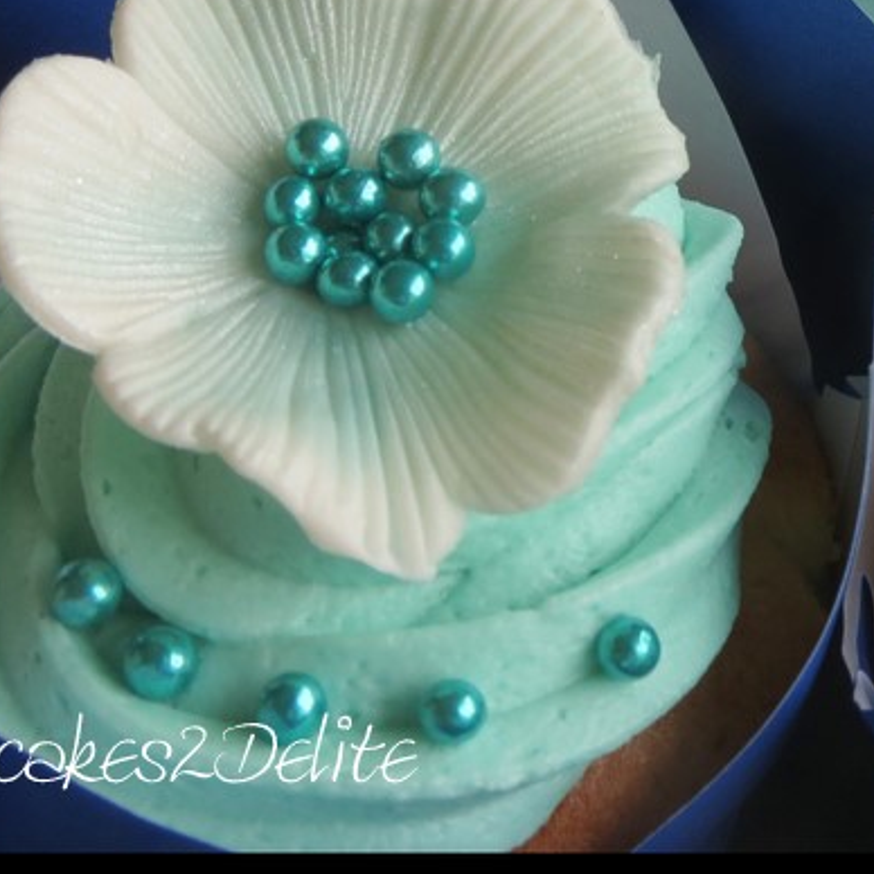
How far is the white fondant flower blossom at (284,354) away from the turquoise frosting swirl at (305,604)?
Answer: 2.0 centimetres
